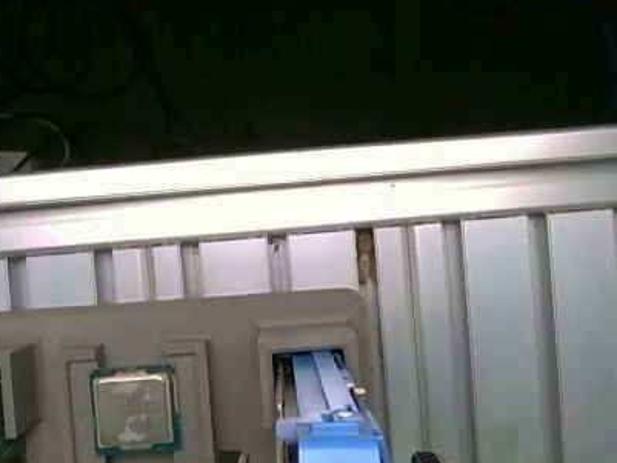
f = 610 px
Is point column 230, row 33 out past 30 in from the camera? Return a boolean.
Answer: True
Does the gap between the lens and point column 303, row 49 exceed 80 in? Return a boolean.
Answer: False
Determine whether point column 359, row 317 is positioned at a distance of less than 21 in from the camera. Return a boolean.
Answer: True
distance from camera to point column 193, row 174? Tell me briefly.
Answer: Estimated at 10.8 in.
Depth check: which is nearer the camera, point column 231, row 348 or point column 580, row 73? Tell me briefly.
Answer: Point column 231, row 348, it seems.
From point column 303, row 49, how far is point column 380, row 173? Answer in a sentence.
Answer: I'd say 34.7 in.
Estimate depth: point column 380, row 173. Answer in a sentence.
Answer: It's about 10.9 in away.
